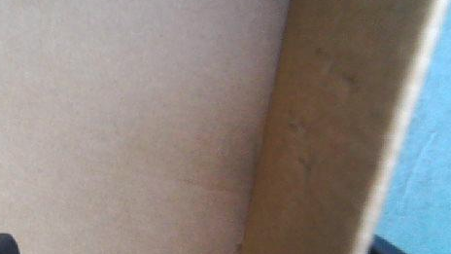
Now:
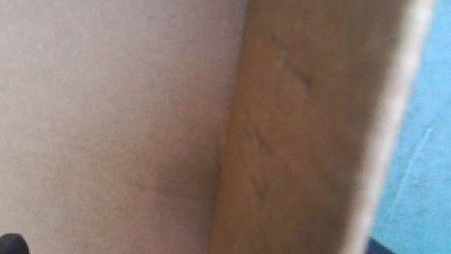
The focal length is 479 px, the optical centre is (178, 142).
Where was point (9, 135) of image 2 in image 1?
[77, 135]
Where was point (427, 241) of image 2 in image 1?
[432, 230]
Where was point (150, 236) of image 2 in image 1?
[194, 224]
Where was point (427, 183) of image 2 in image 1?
[432, 180]
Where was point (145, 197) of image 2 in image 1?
[191, 189]
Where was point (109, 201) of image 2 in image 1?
[160, 193]
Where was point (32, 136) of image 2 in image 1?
[97, 136]
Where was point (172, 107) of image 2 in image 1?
[217, 113]
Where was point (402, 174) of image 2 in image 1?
[412, 172]
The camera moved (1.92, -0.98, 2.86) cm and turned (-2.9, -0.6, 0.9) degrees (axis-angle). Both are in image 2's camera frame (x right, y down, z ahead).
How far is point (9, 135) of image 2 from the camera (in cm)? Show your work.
Match in image 1: (77, 135)
Lens distortion: small
With the camera's turn undone = (77, 135) rotated by (2.9, 0.6, -0.9) degrees = (82, 112)
Parallax in x = 82 - 9 = 73 px
Pixels from centre = 82 - 178 = -96 px
Depth = (focal length · move right - pixels from centre · move ahead) / parallax = (479 · 1.92 - (-96) · 2.86) / 73 = (919.68 - (-274.56)) / 73 = 1194.24 / 73 = 16.4 cm
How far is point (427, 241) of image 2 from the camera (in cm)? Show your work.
Match in image 1: (432, 230)
Lens distortion: small
With the camera's turn undone = (432, 230) rotated by (2.9, 0.6, -0.9) degrees = (438, 202)
Parallax in y = 202 - 241 = -39 px
Pixels from centre = 202 - 142 = 60 px
Depth = (focal length · move down - pixels from centre · move ahead) / parallax = (479 · (-0.98) - 60 · 2.86) / (-39) = (-469.42 - 171.6) / (-39) = -641.02 / (-39) = 16.4 cm
